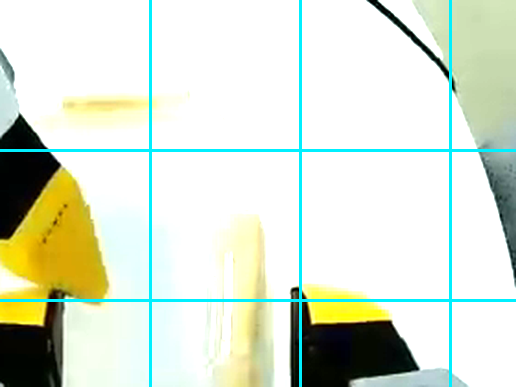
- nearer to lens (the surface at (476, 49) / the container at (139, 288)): the container at (139, 288)
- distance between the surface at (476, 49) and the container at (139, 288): 1.377 m
